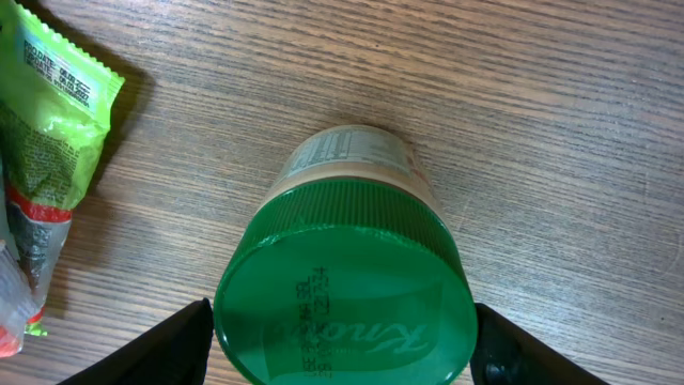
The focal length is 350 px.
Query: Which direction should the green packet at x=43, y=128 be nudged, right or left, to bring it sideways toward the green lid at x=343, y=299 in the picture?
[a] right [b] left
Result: [a]
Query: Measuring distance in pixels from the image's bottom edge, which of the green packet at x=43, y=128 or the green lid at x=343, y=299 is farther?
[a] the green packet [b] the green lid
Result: [a]
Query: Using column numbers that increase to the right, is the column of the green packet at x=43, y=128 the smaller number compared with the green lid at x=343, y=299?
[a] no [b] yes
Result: [b]
